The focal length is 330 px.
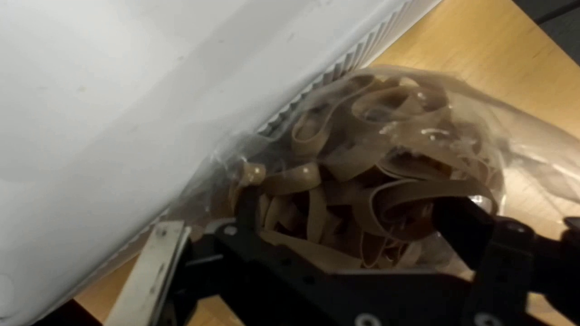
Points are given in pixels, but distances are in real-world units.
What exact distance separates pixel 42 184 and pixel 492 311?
16.6 centimetres

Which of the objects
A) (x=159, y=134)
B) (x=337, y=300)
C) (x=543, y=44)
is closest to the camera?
(x=337, y=300)

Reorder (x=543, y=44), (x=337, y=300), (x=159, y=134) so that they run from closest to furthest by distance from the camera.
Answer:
(x=337, y=300)
(x=159, y=134)
(x=543, y=44)

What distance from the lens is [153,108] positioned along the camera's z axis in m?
0.142

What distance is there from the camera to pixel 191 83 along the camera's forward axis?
14.1 centimetres

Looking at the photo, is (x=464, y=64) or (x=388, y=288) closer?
(x=388, y=288)

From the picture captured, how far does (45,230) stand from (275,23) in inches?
5.09

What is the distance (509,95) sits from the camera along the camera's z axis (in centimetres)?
29.1

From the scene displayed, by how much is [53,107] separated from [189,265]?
0.098 metres

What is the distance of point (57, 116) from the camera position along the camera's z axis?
0.144 m

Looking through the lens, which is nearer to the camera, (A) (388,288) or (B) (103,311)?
(A) (388,288)

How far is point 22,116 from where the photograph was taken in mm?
144

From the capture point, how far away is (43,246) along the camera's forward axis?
14.0cm

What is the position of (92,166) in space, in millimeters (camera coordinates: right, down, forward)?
(-84, 1, 141)

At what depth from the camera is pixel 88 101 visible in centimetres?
14.3

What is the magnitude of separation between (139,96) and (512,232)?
0.492ft

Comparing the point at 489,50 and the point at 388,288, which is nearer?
the point at 388,288

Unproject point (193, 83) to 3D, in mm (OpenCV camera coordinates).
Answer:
(-41, -34, 141)

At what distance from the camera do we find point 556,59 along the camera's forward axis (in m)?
0.288

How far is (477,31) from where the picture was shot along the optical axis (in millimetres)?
288

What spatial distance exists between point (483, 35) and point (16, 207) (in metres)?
0.345

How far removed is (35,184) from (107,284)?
0.674 feet

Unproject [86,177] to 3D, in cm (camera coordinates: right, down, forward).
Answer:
(-8.6, 0.6, 14.0)
